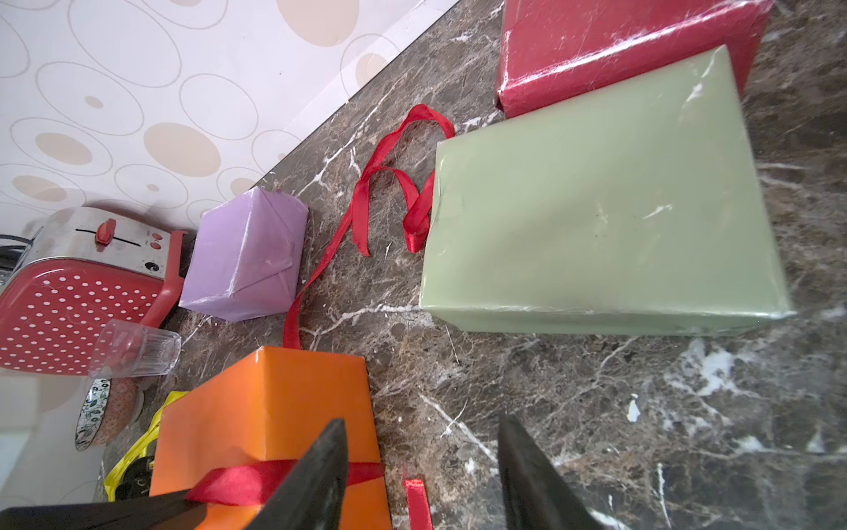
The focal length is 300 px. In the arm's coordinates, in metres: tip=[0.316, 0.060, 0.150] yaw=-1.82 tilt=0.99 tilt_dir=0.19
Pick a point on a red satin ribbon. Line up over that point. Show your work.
Red satin ribbon: at (419, 201)
Going straight down, the gripper lands at: (532, 413)
Gap right in the image: about -0.085 m
Gap up in the image: about 0.181 m
Image right, in the arm's axes = (cos(yaw), sin(yaw)) = (cos(-1.82), sin(-1.82)) = (-0.247, -0.969)
Image up, in the arm's axes = (-sin(yaw), cos(yaw)) = (0.969, -0.247)
Move = gap right * image right + gap up * image up = -0.085 * (-0.247, -0.969) + 0.181 * (0.969, -0.247) = (0.196, 0.038) m
Goal = tip + move = (0.316, 0.060) + (0.196, 0.038) = (0.512, 0.098) m
Distance to move = sqrt(0.196^2 + 0.038^2) = 0.200 m
Lined up already (within 0.02 m)? 0.200 >= 0.02, so no
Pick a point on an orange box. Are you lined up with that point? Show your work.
Orange box: at (257, 414)
Going straight down, the gripper lands at: (532, 413)
Gap right in the image: about -0.142 m
Gap up in the image: about -0.002 m
Image right, in the arm's axes = (cos(yaw), sin(yaw)) = (cos(-1.82), sin(-1.82)) = (-0.247, -0.969)
Image up, in the arm's axes = (-sin(yaw), cos(yaw)) = (0.969, -0.247)
Move = gap right * image right + gap up * image up = -0.142 * (-0.247, -0.969) + (-0.002) * (0.969, -0.247) = (0.033, 0.138) m
Goal = tip + move = (0.316, 0.060) + (0.033, 0.138) = (0.349, 0.198) m
Distance to move = sqrt(0.033^2 + 0.138^2) = 0.142 m
Lined up (within 0.02 m)? 0.142 >= 0.02, so no
